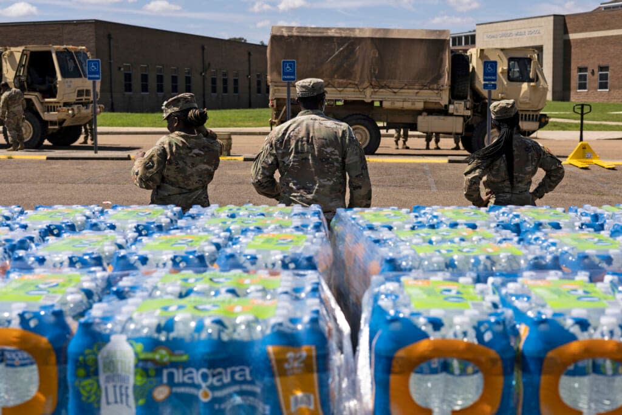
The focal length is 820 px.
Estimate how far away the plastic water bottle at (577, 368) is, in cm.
216.8
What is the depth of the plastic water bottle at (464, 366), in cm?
214.6
